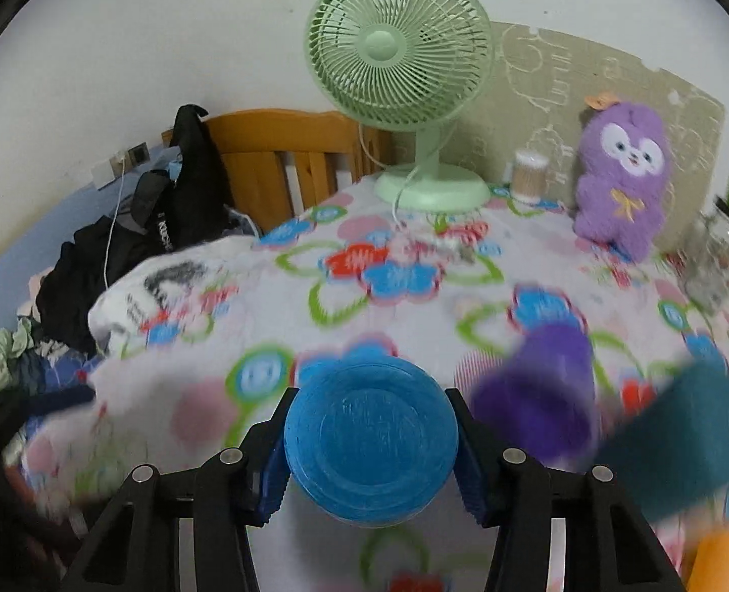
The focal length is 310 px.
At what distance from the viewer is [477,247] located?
1.051ft

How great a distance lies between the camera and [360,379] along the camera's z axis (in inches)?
3.70

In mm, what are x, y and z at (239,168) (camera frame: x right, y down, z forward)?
(-353, -364, 776)

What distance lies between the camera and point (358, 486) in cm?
7.8

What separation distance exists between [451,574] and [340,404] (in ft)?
0.384

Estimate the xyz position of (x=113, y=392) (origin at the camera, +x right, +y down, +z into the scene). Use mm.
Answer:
(-224, 80, 198)

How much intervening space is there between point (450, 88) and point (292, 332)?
0.948 feet

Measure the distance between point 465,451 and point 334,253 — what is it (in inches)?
10.55

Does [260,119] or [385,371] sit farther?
[260,119]

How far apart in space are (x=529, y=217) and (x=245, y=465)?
0.429 m

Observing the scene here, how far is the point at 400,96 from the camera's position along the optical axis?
28.2 cm

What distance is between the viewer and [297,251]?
0.335 m

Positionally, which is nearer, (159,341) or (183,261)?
(159,341)

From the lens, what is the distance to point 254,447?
7.9 cm

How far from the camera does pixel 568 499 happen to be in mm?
56

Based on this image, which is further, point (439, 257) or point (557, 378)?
point (439, 257)

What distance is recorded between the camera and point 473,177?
43.2cm

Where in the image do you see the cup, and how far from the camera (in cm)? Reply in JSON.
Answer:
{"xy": [369, 441], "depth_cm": 8.5}
